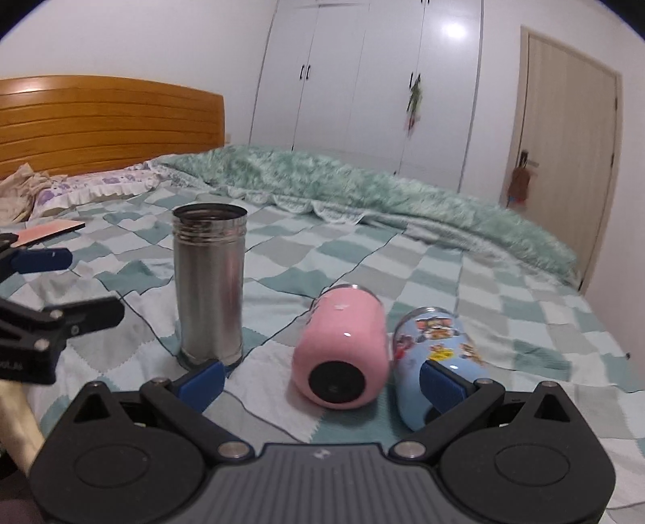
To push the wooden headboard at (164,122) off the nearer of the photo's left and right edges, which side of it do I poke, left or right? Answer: right
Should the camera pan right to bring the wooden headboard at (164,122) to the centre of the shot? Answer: no
